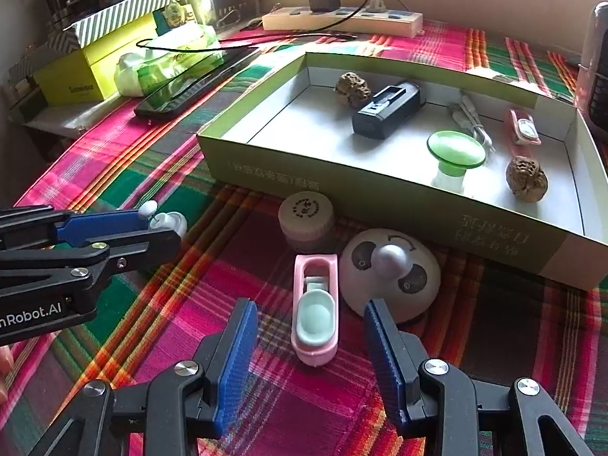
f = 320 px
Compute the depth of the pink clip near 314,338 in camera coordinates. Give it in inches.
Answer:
4.3 inches or so.
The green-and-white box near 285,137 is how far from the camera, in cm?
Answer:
Looks like 22.5 centimetres.
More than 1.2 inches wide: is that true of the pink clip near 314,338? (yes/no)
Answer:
no
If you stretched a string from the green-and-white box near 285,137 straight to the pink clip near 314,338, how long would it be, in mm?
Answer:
Close to 157 millimetres.
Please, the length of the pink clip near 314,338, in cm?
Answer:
around 4.6 centimetres
